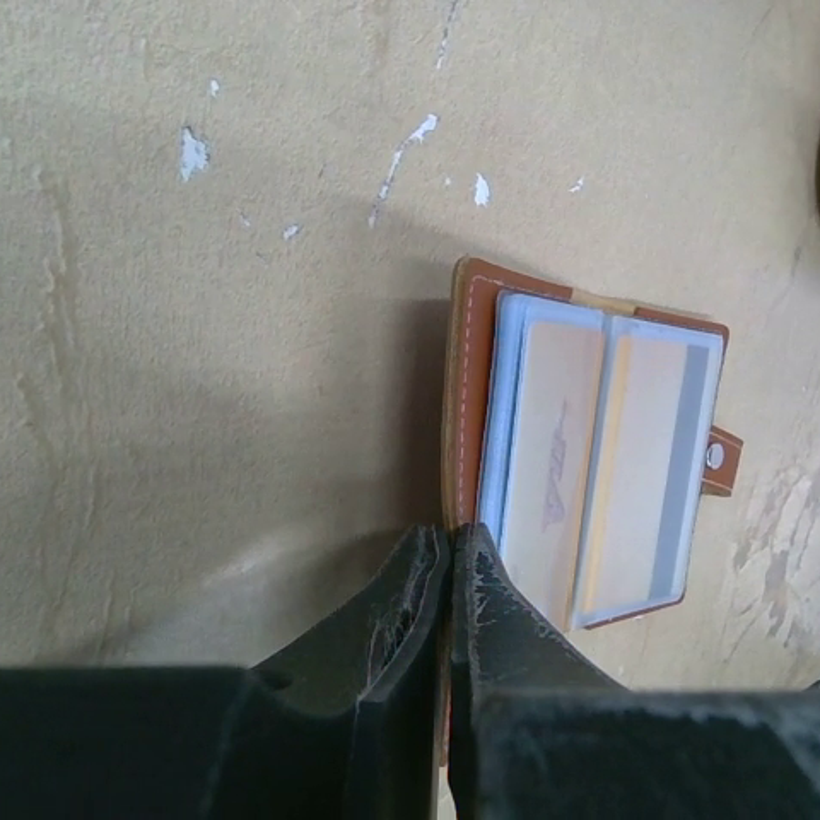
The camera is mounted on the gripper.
Q: How far would my fingertips travel in a straight line to get to the card holder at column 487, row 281, in inches?
A: 2.1 inches
